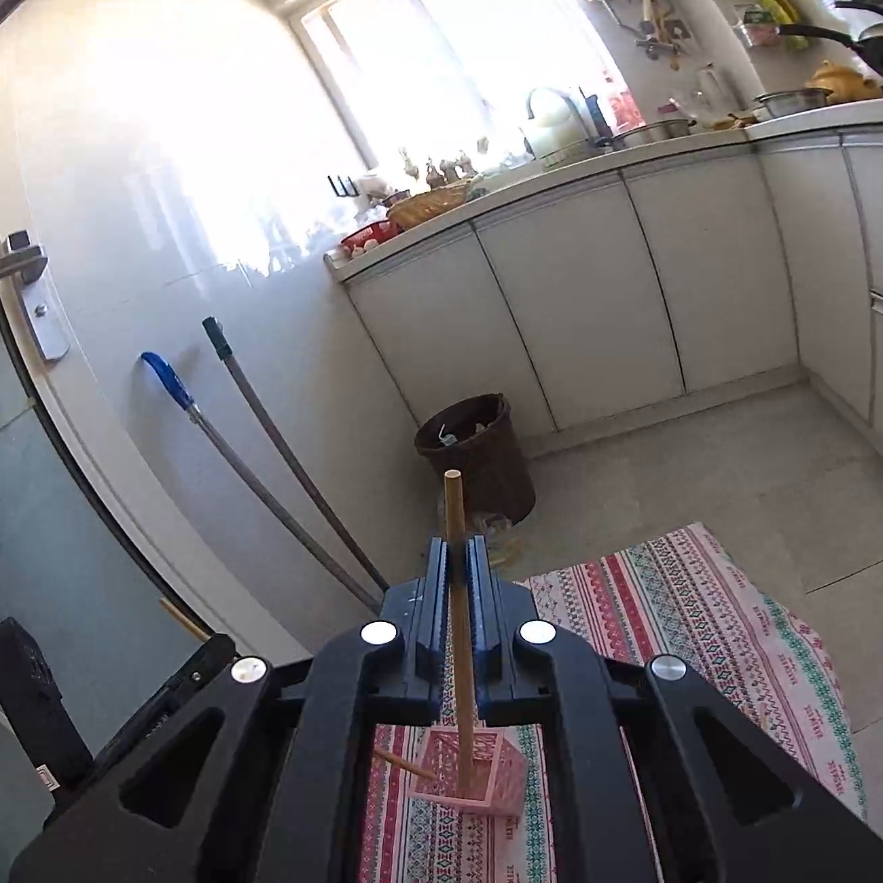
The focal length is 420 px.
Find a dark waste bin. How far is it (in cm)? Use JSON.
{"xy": [498, 485], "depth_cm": 102.3}
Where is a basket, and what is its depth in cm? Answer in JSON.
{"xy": [422, 206], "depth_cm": 102.2}
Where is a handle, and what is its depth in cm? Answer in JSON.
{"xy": [211, 323], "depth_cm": 52.5}
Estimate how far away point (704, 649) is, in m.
0.349
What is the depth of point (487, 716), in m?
0.067
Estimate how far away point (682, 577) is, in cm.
44.4
